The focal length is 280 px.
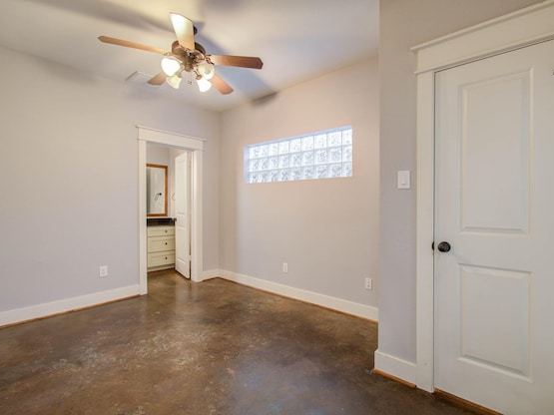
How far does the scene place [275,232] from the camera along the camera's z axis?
3.68 metres

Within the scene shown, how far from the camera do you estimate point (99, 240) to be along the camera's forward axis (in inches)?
130

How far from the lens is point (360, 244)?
285cm

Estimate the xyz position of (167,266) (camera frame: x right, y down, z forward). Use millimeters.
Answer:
(-2036, 1105, 5223)

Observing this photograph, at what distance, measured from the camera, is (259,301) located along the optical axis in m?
3.34

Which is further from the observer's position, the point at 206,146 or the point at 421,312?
the point at 206,146

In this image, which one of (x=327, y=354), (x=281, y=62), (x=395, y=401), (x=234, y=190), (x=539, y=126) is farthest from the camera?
(x=234, y=190)

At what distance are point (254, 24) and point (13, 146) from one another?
2.59 metres

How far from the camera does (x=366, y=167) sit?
2.81 m

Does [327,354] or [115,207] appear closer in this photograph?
[327,354]

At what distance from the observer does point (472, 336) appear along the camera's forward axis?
1541 millimetres

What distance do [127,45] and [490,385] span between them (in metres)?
3.20

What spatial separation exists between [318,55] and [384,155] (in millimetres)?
1476

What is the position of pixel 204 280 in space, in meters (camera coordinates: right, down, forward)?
(-1.11, 1.12, 4.26)

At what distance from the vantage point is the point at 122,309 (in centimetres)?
313

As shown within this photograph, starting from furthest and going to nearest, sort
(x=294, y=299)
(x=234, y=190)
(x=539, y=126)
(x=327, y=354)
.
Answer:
(x=234, y=190)
(x=294, y=299)
(x=327, y=354)
(x=539, y=126)

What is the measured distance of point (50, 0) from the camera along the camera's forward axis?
6.79 feet

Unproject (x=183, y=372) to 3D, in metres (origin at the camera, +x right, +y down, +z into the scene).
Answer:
(-0.65, 1.15, 1.94)

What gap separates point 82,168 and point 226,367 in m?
2.69

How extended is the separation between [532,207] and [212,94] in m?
3.55

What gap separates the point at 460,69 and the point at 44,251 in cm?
394

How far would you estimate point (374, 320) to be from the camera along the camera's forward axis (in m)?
2.72

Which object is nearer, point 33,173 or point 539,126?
point 539,126
